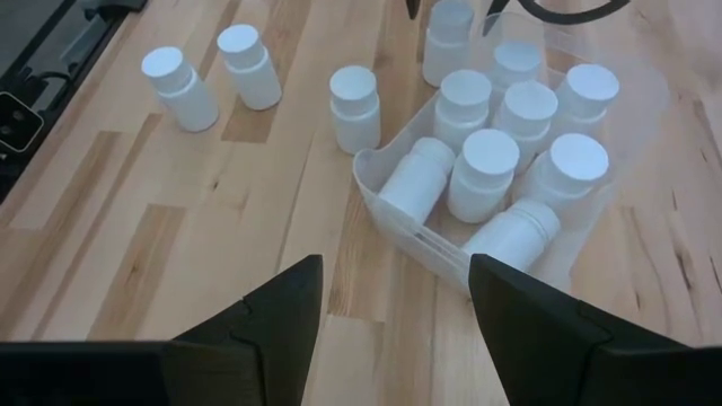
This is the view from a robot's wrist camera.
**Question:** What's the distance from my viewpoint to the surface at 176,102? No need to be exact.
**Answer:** About 13 inches.

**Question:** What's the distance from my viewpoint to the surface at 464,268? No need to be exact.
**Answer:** About 9 inches.

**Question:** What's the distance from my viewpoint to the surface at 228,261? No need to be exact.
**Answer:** About 12 inches.

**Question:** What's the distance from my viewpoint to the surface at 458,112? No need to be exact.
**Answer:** About 10 inches.

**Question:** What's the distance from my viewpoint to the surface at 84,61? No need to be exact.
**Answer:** About 16 inches.

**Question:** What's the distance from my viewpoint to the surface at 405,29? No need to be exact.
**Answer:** About 16 inches.

